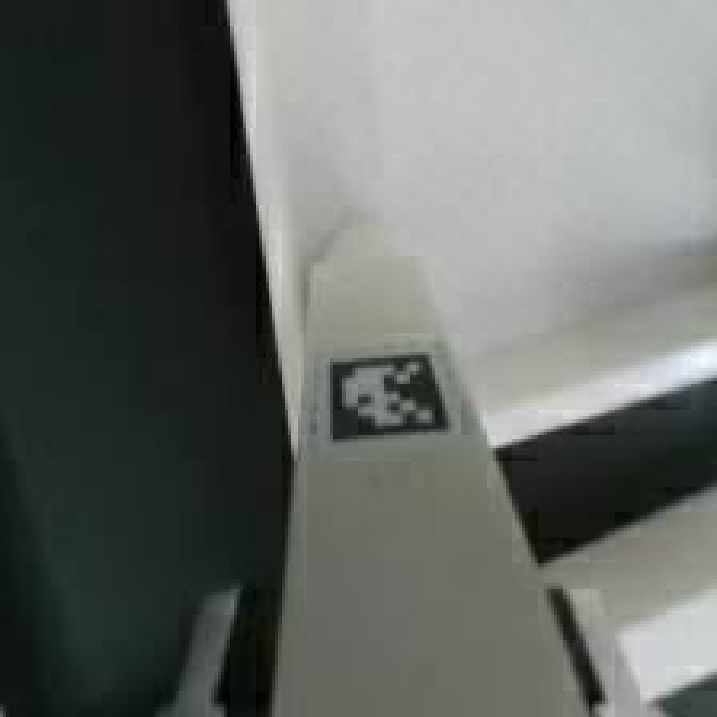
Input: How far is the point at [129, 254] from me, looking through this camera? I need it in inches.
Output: 6.4 inches
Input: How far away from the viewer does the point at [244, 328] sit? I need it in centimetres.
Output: 17.1 centimetres
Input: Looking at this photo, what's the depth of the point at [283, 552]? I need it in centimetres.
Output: 18.9 centimetres
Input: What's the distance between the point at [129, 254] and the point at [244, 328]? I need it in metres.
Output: 0.038 metres
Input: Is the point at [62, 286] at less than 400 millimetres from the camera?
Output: Yes
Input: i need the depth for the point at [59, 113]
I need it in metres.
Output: 0.154 metres
